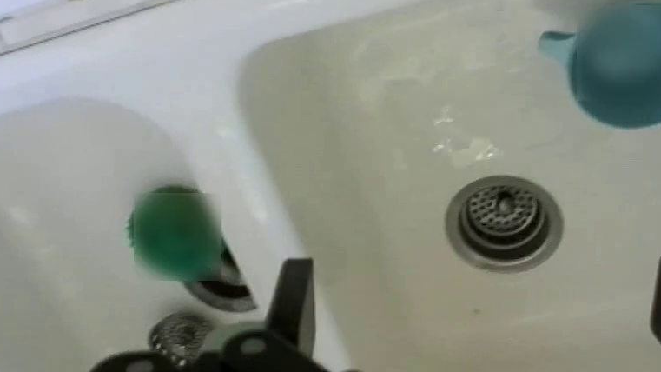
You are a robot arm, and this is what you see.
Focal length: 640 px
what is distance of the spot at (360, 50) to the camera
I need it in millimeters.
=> 554 millimeters.
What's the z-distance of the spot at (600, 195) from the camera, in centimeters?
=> 57.5 centimeters.
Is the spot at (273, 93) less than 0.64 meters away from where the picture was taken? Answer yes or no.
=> Yes.
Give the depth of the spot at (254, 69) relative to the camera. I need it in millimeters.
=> 431 millimeters.
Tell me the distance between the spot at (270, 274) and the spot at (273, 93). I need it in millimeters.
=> 137 millimeters.
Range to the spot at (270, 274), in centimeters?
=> 49.3 centimeters.
